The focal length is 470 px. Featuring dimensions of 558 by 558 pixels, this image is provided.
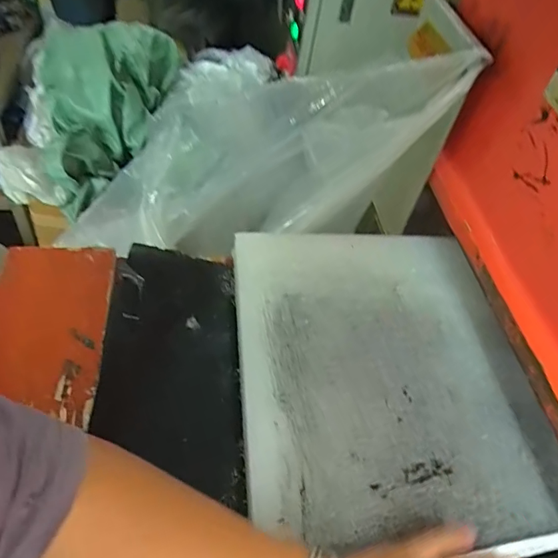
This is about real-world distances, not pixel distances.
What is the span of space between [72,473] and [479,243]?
43.7 cm

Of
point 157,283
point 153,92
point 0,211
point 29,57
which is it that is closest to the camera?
point 157,283

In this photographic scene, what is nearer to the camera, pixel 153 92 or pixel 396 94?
pixel 396 94

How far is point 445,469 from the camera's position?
0.406m

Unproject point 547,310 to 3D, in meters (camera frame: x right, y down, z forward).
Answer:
(0.240, 0.028, 0.421)

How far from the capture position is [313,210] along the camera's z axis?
22.16 inches

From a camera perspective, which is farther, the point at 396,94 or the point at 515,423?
the point at 396,94

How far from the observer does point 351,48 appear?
36.81 inches

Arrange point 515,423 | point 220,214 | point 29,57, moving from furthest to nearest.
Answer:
point 29,57, point 220,214, point 515,423

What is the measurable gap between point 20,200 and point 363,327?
2.821ft

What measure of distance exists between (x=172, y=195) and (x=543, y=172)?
51.4 centimetres

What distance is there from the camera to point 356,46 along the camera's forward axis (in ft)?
3.052

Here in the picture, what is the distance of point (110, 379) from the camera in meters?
0.436

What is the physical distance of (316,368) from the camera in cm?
45.1

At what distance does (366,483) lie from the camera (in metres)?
0.390

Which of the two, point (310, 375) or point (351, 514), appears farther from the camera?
point (310, 375)

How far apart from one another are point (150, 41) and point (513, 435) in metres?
0.987

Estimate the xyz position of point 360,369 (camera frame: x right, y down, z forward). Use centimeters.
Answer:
(7.8, 8.6, 45.1)

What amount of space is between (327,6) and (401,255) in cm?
56.7

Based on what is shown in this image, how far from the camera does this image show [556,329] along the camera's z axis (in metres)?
0.410

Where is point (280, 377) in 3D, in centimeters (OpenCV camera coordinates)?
(0.2, 9.3, 44.0)

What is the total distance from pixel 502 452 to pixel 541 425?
5.2 centimetres

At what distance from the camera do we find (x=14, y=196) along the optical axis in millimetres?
1006
